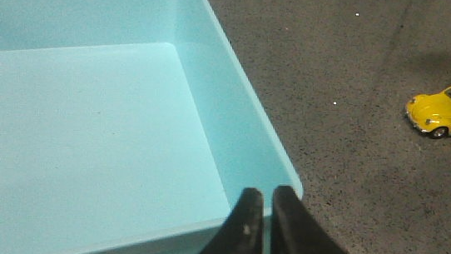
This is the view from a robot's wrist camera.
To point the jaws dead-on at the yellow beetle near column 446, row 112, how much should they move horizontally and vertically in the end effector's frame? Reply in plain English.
To line the gripper up with the yellow beetle near column 446, row 112 in its own frame, it should move 18.2 centimetres right and 6.5 centimetres down.
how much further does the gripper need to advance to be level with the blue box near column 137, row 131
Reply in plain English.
Measured along the approach axis, the fingertips are short of the blue box near column 137, row 131 by 23.3 centimetres.
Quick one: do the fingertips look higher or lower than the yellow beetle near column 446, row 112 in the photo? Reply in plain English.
The fingertips are lower in the photo.
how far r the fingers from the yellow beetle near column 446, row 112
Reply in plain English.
The gap from the gripper tips to the yellow beetle near column 446, row 112 is around 34.4 centimetres.
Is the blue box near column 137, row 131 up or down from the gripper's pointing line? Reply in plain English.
In the gripper frame, the vertical direction toward the blue box near column 137, row 131 is down.
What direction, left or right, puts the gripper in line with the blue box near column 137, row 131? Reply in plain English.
The blue box near column 137, row 131 is positioned to the gripper's left.
